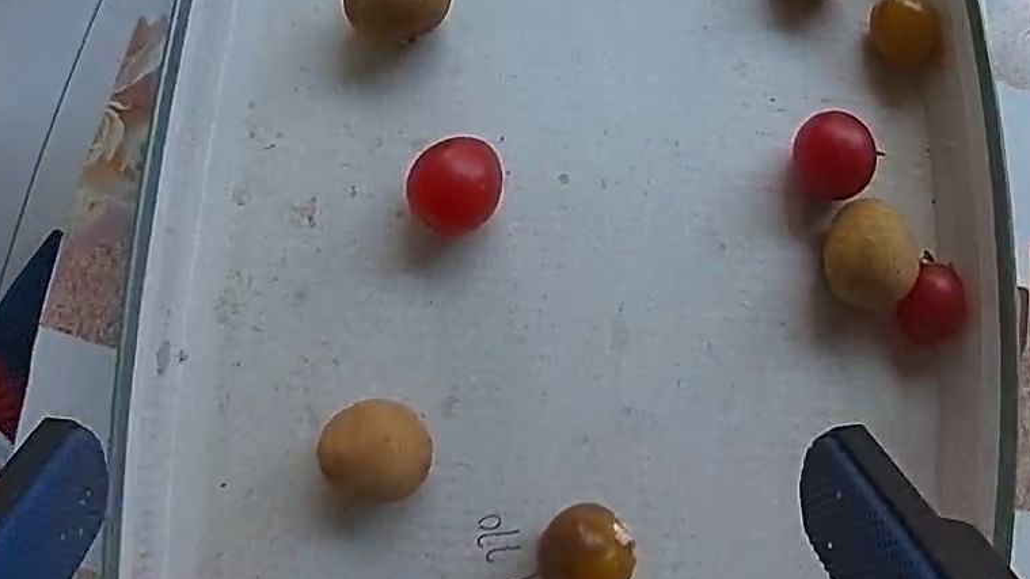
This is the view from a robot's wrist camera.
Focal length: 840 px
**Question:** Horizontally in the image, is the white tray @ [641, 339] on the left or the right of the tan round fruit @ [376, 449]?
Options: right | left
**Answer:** right

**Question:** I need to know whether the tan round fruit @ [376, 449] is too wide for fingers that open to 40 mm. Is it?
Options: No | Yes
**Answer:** No

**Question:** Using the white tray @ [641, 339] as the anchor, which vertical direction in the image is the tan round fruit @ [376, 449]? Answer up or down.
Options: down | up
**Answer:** down

